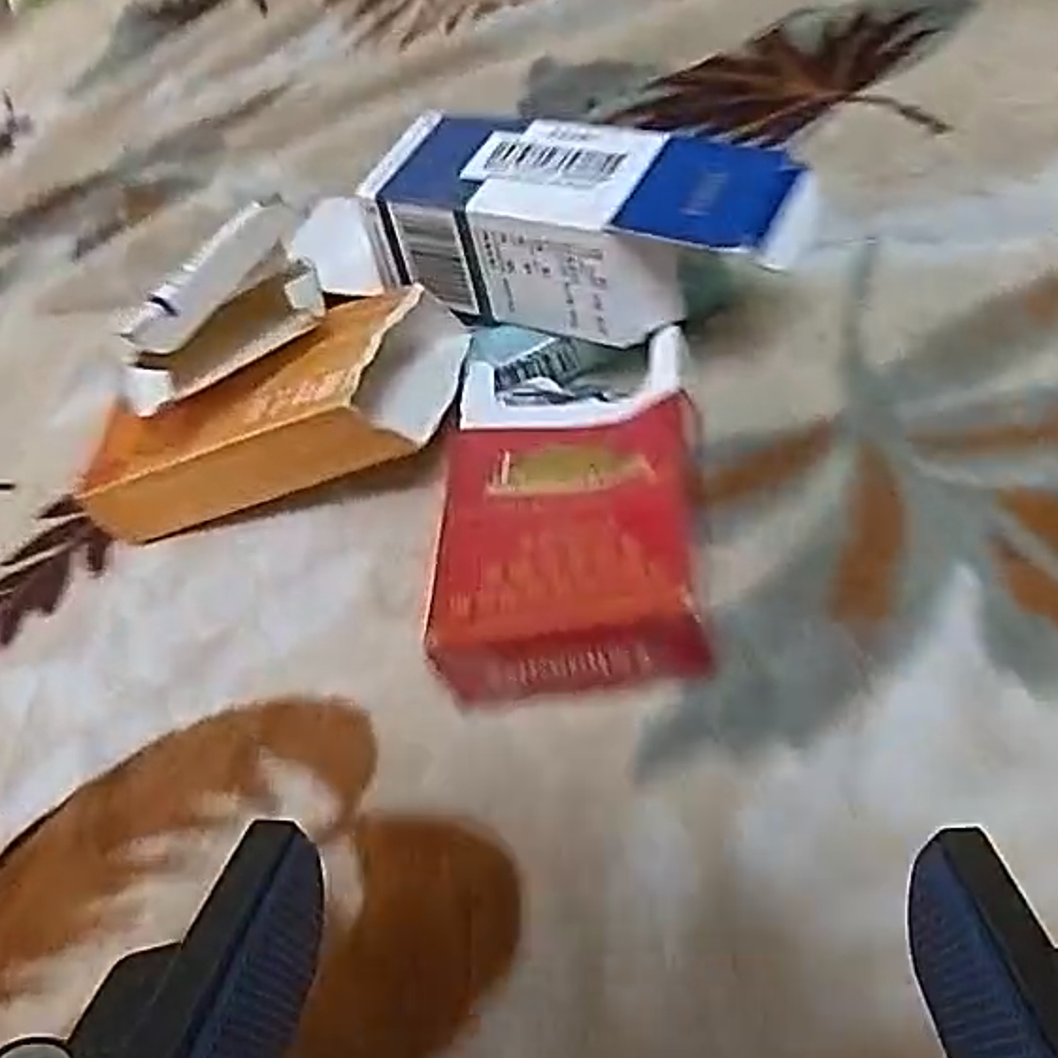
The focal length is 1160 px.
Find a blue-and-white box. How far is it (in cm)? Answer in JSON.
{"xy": [564, 225], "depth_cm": 25.4}
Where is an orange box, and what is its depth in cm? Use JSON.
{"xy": [366, 387], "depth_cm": 25.6}
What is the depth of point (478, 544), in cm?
24.4
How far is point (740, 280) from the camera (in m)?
0.301
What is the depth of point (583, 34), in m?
0.409
